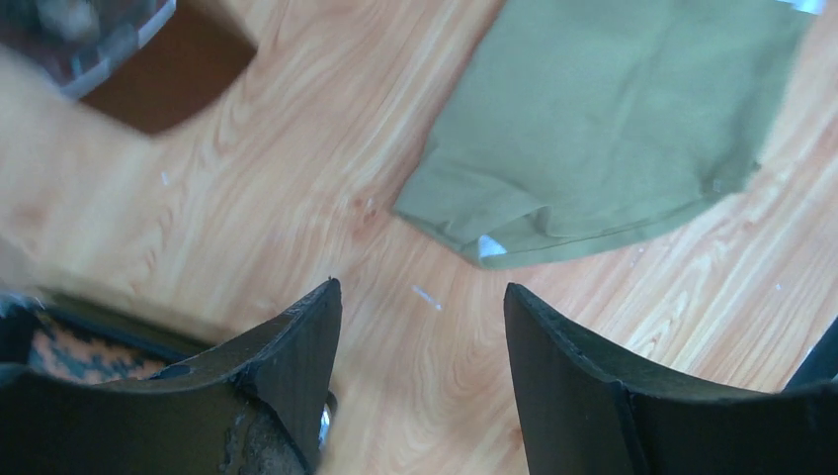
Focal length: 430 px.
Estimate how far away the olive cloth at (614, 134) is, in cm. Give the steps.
Physical size ≈ 19.8 cm
Opposite edges: (430, 134), (766, 134)
Size in pixels = 766 - 430 = 336 px
Distance from the camera = focal length * physical size / size in pixels = 430 * 19.8 / 336 = 25.3 cm
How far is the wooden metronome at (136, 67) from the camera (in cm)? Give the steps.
Physical size ≈ 10.5 cm
Opposite edges: (41, 67), (245, 67)
Size in pixels = 245 - 41 = 204 px
Distance from the camera = focal length * physical size / size in pixels = 430 * 10.5 / 204 = 22.1 cm
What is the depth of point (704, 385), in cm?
7.0
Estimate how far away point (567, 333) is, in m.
0.098
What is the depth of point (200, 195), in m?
0.272
